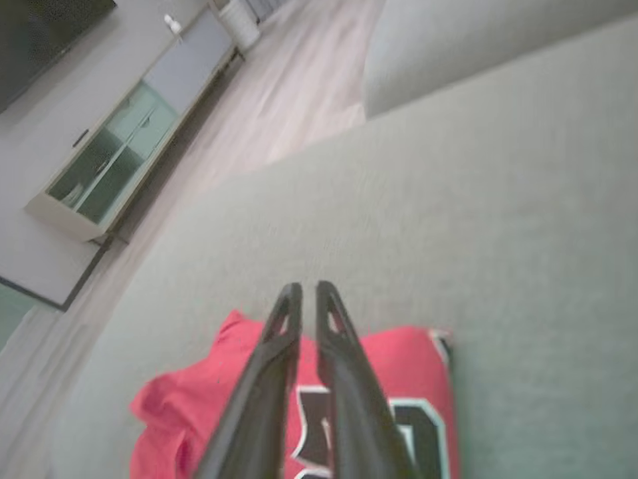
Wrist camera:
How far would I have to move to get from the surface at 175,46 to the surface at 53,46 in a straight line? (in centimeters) 75.4
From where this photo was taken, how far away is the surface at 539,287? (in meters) 0.168
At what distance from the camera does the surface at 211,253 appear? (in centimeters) 40.6
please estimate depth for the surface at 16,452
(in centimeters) 125.3
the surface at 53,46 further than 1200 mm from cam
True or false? true
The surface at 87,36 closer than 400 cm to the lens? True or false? true
